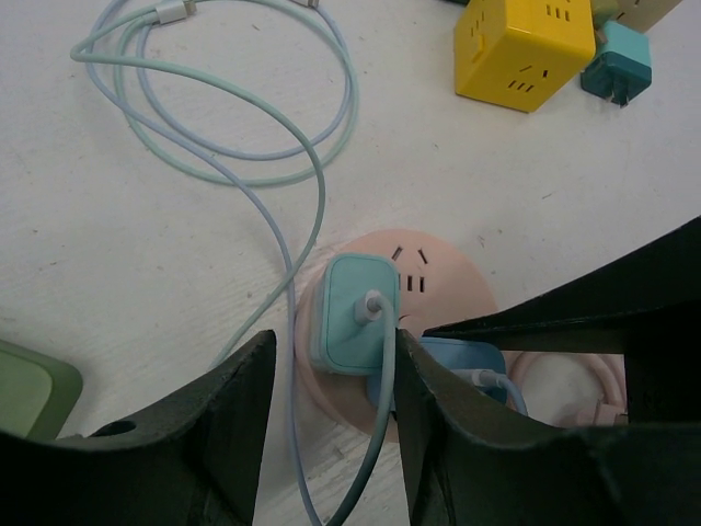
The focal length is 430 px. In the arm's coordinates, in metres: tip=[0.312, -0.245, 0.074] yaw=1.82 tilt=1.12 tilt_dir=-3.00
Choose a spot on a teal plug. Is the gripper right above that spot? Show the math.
Teal plug: at (619, 73)
Where the gripper would land: (333, 337)
Offset right in the picture ≈ 0.209 m
Offset up in the picture ≈ 0.193 m
Picture right, in the arm's axes = (cos(yaw), sin(yaw)) = (cos(1.82), sin(1.82)) = (-0.247, 0.969)
Picture up, in the arm's axes = (-sin(yaw), cos(yaw)) = (-0.969, -0.247)
Move = offset right · picture right + offset up · picture up = 0.209 · (-0.247, 0.969) + 0.193 · (-0.969, -0.247) = (-0.239, 0.155) m
Goal = tip + move = (0.312, -0.245) + (-0.239, 0.155) = (0.073, -0.090) m
Distance to move = √((-0.239)² + 0.155²) = 0.285 m
Lined up (within 0.02 m)? 0.285 ≥ 0.02, so no
